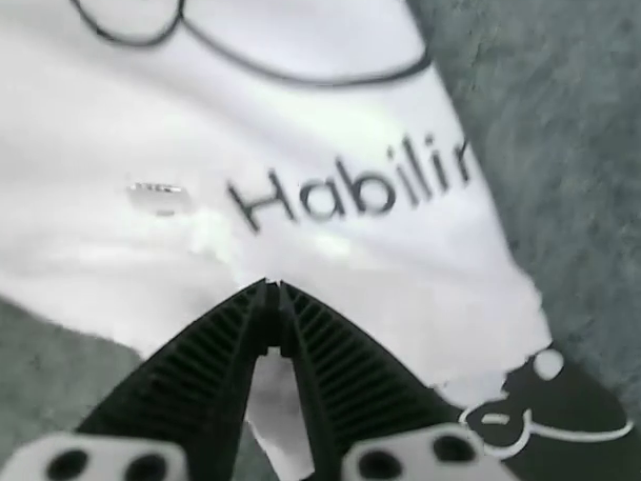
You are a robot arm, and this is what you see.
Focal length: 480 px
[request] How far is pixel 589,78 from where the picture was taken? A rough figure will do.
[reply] 15 centimeters
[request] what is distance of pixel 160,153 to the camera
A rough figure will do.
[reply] 14 centimeters
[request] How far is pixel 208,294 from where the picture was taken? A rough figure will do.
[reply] 16 centimeters
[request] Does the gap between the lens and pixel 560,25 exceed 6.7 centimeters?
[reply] yes
